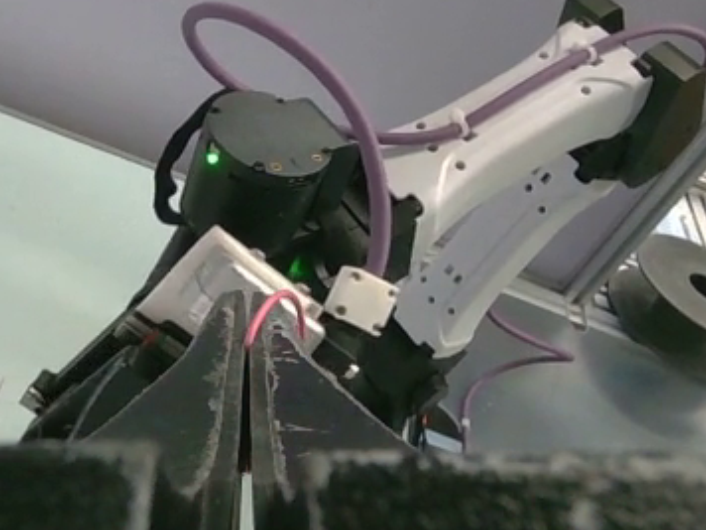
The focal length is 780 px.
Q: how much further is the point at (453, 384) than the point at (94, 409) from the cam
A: 58.4 cm
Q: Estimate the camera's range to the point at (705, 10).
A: 78.8 cm
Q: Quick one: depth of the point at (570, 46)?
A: 48.7 cm
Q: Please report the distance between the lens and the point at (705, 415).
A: 97.3 cm
